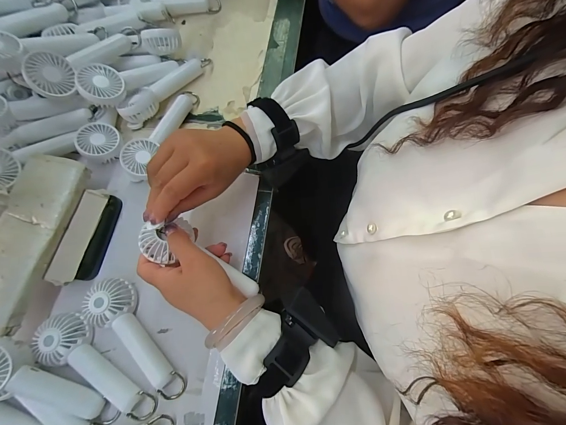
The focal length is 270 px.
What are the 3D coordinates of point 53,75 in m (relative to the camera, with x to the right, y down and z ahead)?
(-0.307, -0.183, 0.356)

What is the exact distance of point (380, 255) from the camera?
0.749 ft

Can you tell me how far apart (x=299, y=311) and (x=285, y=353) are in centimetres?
4.0

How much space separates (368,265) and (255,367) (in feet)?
0.45

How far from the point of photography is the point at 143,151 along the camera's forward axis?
0.37 metres

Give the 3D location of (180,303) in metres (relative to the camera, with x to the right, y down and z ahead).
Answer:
(-0.103, 0.091, 0.267)

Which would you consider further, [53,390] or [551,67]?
[53,390]

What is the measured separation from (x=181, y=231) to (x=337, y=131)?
249 mm

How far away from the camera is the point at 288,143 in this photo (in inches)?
13.27

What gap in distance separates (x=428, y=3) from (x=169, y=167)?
537 millimetres

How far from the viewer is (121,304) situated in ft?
1.06

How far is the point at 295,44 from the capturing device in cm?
46.0

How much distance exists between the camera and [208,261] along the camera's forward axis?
0.27 meters

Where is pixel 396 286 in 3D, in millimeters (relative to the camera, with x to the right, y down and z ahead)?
(87, 56, 204)

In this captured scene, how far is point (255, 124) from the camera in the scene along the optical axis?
12.21 inches

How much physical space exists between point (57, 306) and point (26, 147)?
0.717 feet

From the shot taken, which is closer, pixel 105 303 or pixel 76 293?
pixel 105 303

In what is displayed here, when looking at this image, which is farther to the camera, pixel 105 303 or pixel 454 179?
pixel 105 303

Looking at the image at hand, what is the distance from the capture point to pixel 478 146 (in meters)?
0.18

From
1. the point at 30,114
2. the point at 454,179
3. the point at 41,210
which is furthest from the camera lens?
the point at 30,114

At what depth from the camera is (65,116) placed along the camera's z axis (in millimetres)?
386

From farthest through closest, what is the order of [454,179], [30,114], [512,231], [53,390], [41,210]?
[30,114], [41,210], [53,390], [454,179], [512,231]

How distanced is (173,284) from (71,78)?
33.3 centimetres
